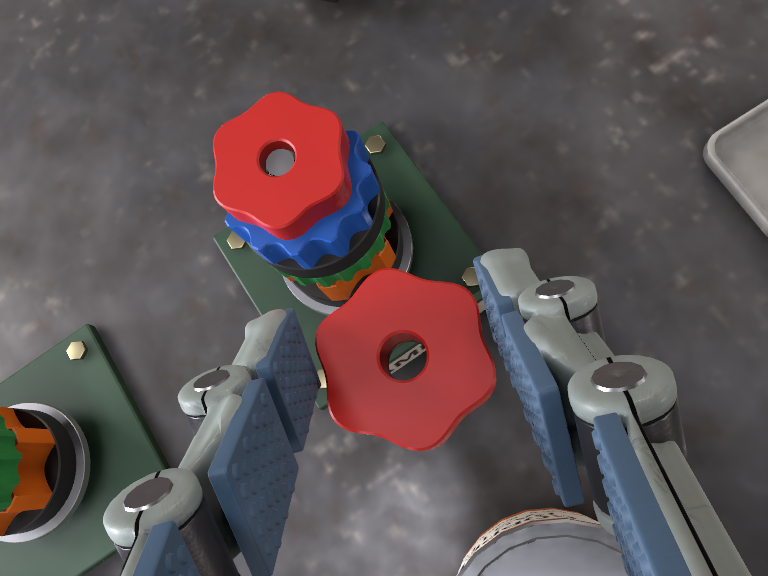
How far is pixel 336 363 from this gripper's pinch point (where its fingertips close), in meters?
0.026

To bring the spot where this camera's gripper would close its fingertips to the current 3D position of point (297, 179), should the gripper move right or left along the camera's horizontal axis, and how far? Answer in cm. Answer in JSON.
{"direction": "left", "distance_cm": 3.1}

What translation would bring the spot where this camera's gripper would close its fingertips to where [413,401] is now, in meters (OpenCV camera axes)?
(0.005, 0.013, 0.015)

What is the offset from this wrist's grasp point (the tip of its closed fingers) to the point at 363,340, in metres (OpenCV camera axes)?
(-0.008, -0.002, 0.020)

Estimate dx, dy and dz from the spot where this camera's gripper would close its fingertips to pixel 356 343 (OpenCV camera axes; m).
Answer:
(-0.010, -0.002, 0.021)

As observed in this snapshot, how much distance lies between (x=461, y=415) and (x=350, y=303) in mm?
42

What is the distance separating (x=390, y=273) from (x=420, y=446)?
4.7 cm

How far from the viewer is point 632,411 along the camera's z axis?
0.331ft

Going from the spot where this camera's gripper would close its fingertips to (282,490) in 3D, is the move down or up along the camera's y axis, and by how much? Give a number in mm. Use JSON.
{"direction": "down", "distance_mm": 24}

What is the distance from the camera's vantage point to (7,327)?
0.390m

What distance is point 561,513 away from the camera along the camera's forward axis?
29.0 centimetres

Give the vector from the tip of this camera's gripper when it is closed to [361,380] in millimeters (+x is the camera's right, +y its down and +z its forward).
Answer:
(-9, 8, 18)

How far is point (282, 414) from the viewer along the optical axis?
0.528ft

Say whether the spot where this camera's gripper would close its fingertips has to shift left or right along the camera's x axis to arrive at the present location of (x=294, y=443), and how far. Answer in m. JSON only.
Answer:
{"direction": "left", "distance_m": 0.023}

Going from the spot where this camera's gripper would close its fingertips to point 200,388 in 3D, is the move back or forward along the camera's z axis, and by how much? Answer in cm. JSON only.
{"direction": "back", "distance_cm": 1.9}

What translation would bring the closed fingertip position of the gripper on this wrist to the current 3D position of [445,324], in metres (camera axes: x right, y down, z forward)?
(0.014, -0.007, 0.018)

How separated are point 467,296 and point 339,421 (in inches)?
1.87

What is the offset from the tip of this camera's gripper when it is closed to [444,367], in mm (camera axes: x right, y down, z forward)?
(13, 4, 15)

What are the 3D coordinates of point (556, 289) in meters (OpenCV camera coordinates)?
(0.036, 0.000, 0.146)

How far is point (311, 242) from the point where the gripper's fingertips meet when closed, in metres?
0.092
